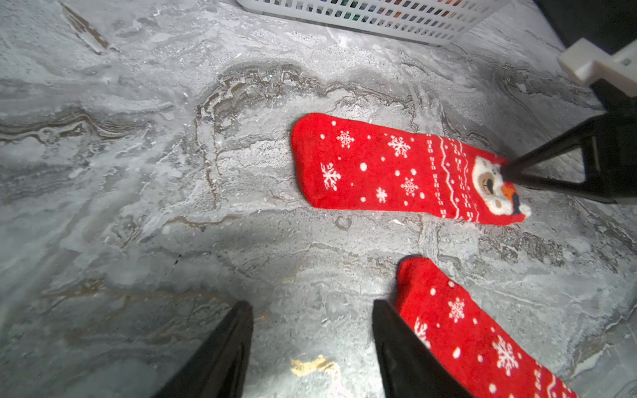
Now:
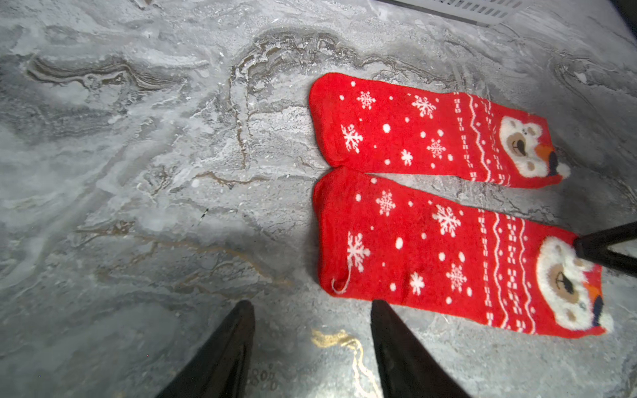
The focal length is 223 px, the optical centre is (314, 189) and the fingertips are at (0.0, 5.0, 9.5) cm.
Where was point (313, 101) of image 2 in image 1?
[294, 141]
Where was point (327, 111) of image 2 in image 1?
[307, 151]
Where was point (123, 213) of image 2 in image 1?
[92, 271]
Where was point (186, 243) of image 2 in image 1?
[160, 293]
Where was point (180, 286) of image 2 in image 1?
[157, 337]
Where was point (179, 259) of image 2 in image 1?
[154, 309]
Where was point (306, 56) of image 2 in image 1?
[270, 89]
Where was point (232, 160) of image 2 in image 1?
[203, 201]
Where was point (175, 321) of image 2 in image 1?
[153, 374]
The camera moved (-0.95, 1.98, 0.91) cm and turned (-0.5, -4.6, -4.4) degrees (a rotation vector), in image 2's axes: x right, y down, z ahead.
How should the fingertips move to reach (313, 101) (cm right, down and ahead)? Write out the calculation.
In image 1: (294, 141)
Lens distortion: small, but non-square pixels can throw off triangulation
Depth ≈ 17.5 cm
Right of the camera ≈ -0.1 cm
Down from the camera ≈ -6.5 cm
From the fingertips = (right, down, depth) - fingertips = (-0.1, -6.5, 17.5) - (0.0, 5.0, 9.5) = (-0.1, -11.5, 8.0) cm
Between the fingers? no
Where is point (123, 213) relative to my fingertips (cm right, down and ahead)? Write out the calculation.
In image 1: (92, 271)
Lens distortion: small, but non-square pixels can throw off triangulation
Depth ≈ 12.6 cm
Right of the camera = (x - centre x) × depth / focal length = (123 - 314) × 12.6 / 223 = -10.8 cm
Down from the camera = (y - centre y) × depth / focal length = (213 - 189) × 12.6 / 223 = 1.4 cm
From the fingertips = (right, down, depth) - fingertips = (-10.8, 1.4, 12.6) - (0.0, 5.0, 9.5) = (-10.8, -3.6, 3.1) cm
Between the fingers? no
